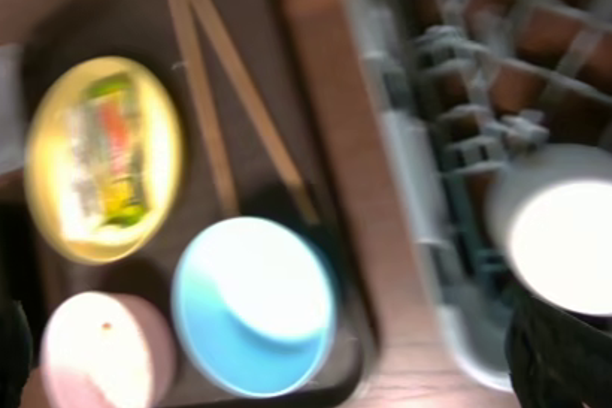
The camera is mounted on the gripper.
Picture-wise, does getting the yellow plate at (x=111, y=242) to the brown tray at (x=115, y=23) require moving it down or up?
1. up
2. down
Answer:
1. up
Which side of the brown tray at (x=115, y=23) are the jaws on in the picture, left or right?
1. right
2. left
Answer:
1. right
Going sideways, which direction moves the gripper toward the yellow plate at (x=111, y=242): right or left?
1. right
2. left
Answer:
2. left
